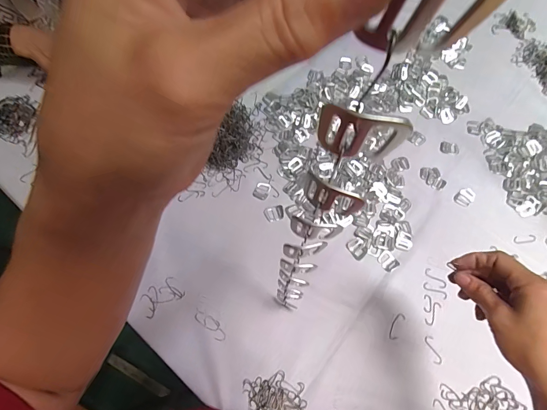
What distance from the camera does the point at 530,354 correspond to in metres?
0.25

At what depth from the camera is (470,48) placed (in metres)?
0.77

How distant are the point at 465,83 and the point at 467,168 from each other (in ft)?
0.73

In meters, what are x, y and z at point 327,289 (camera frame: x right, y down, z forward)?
(0.085, 0.133, 0.518)

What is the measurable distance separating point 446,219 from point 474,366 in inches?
9.05

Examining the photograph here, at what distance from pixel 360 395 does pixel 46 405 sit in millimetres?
386

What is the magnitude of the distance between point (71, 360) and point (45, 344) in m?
0.03

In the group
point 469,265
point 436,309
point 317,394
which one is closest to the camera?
point 469,265

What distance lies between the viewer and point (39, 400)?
0.701 ft

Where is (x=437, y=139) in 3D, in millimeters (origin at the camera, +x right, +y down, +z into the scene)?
(326, -130, 653)

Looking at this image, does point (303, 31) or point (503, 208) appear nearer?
point (303, 31)

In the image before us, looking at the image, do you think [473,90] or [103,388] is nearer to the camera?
[473,90]

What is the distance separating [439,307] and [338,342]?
0.17m

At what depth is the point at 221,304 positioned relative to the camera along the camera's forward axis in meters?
0.51

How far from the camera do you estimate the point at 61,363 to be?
0.20 m

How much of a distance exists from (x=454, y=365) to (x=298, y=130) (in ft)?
1.53

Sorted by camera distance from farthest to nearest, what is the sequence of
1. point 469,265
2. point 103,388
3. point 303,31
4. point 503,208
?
1. point 103,388
2. point 503,208
3. point 469,265
4. point 303,31

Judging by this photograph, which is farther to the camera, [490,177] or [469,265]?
[490,177]

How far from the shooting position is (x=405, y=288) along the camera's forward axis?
523mm

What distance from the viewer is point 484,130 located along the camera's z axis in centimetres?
65.8

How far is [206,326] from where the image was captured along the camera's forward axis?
0.49 metres

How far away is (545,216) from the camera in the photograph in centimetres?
57.9

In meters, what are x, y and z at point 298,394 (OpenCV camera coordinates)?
(0.034, 0.262, 0.457)
